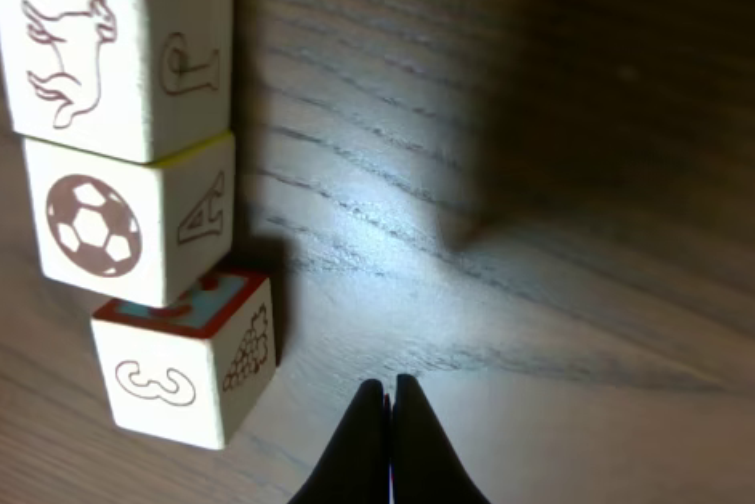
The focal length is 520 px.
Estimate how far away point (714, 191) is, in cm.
9.8
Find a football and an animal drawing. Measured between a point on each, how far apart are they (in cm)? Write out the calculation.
Football: pixel (90, 217), depth ≈ 9.8 cm
Animal drawing: pixel (72, 32), depth ≈ 8.4 cm
Offset across the image ≈ 3.0 cm
Depth offset = 9.8 − 8.4 = 1.4 cm
Total distance = √(offset across the image² + depth offset²) = √(3.0² + 1.4²) = 3.3 cm
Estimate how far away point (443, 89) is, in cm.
10.2
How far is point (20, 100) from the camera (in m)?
0.092
